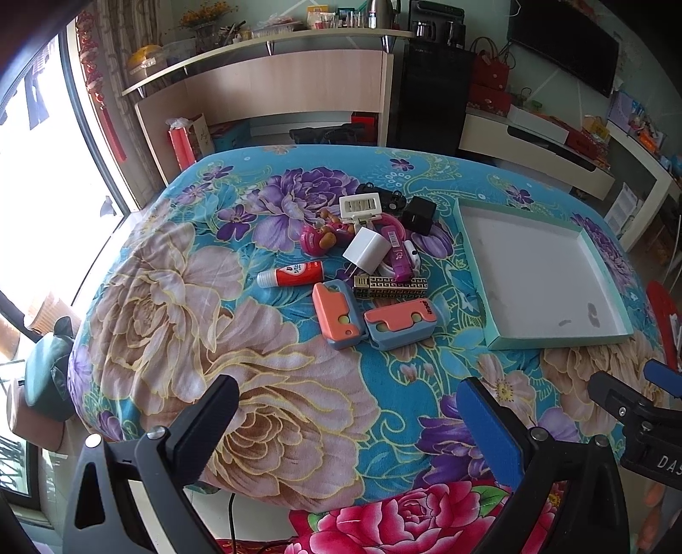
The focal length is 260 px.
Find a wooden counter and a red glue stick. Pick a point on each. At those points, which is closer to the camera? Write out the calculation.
Wooden counter: pixel (276, 85), depth ≈ 107.1 cm
Red glue stick: pixel (290, 272), depth ≈ 28.2 cm
Depths: 28.2 < 107.1
Closer: red glue stick
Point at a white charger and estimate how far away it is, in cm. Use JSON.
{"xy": [366, 249], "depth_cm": 27.4}
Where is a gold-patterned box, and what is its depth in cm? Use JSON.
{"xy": [389, 287], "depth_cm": 27.1}
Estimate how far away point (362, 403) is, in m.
0.222
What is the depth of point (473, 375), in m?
0.232
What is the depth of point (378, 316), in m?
0.250
